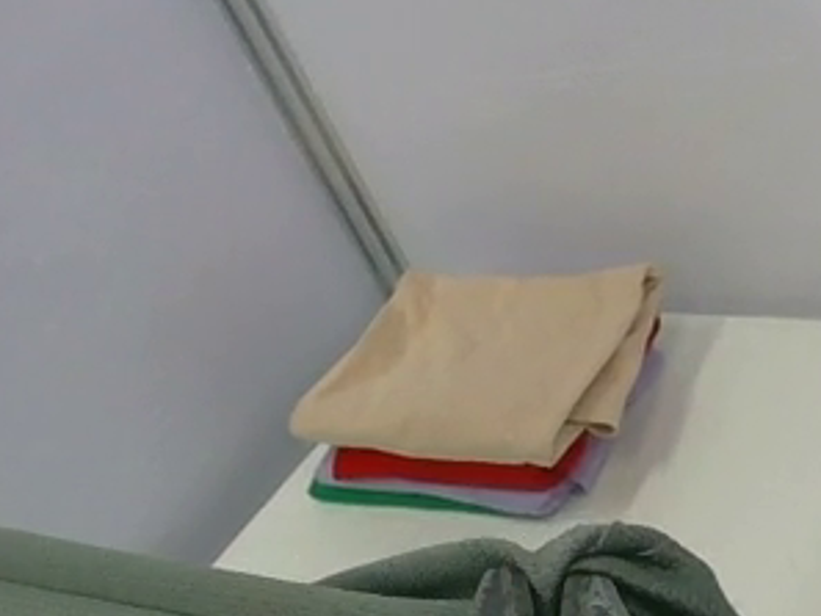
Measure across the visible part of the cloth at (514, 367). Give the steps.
Real size: about 26.7 cm
Opposite edges: (328, 372), (641, 364)
Size in the image = sqrt((641 - 328)^2 + (372 - 364)^2) = 313 px
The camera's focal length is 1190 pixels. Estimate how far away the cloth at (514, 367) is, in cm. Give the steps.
Depth = focal length * real size / size in the image = 1190 * 26.7 / 313 = 101.5 cm
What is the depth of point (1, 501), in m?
0.939
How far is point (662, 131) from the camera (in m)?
0.937
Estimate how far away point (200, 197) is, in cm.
104.7
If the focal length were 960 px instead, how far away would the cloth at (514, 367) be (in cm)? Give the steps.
Depth = focal length * real size / size in the image = 960 * 26.7 / 313 = 81.9 cm
